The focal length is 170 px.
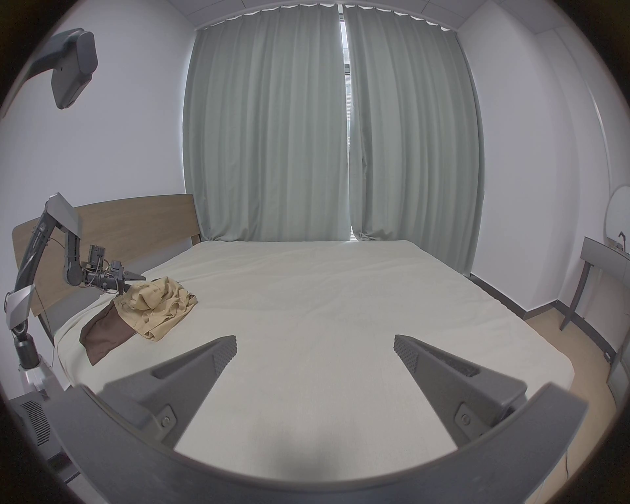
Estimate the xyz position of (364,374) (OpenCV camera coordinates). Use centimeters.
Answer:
(10.8, 26.7, 31.6)

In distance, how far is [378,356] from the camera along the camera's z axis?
0.360 meters

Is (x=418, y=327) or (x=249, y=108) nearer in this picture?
(x=418, y=327)

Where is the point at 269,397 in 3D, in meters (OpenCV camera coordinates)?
(-0.091, 0.291, 0.274)

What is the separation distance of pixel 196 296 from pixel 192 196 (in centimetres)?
120.2

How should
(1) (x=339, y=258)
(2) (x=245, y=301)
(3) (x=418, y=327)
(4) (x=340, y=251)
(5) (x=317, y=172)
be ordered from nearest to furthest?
(3) (x=418, y=327), (2) (x=245, y=301), (1) (x=339, y=258), (4) (x=340, y=251), (5) (x=317, y=172)

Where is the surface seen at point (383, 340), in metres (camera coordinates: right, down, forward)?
(0.184, 0.235, 0.407)

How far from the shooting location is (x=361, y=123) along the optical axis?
1.120 m

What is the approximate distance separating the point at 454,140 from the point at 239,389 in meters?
2.026

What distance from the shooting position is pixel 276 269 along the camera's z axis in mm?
893

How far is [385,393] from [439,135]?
1772 mm

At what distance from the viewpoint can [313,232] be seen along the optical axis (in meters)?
1.471

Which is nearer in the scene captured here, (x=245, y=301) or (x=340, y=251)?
(x=245, y=301)

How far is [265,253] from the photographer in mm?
1133

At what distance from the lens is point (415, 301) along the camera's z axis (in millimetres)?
569

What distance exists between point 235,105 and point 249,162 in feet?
1.875

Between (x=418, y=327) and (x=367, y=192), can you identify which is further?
(x=367, y=192)

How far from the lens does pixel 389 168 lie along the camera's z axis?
1213 millimetres

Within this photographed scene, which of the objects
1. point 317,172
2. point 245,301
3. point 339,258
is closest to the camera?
point 245,301

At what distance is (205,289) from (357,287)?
2.189ft

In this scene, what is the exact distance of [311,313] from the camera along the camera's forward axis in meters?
0.537

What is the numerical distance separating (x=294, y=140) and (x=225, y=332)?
1368 millimetres

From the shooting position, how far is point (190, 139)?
1150mm
